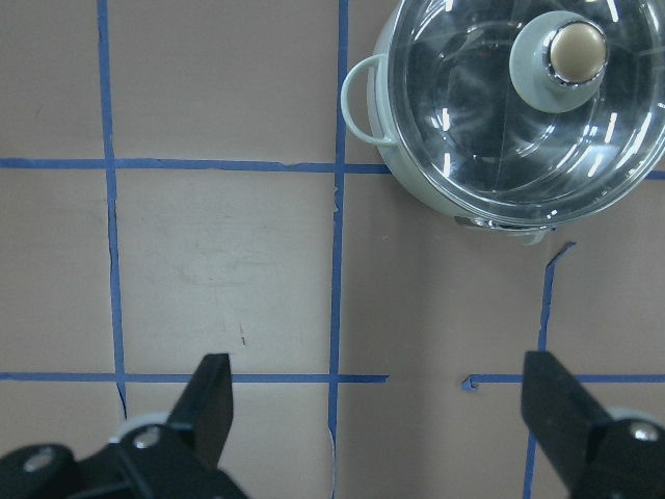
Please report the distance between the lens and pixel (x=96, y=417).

About 55.1 centimetres.

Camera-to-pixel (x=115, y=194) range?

51.1 centimetres.

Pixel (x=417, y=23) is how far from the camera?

37.3 centimetres, roughly.

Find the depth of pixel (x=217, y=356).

The depth is 14.2 centimetres.

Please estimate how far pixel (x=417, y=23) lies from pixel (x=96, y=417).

I get 52.8 centimetres.

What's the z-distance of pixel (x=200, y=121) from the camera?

Its depth is about 50.2 centimetres.

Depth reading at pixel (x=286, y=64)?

That's 49.7 centimetres.

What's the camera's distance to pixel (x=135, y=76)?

About 49.2 centimetres from the camera.

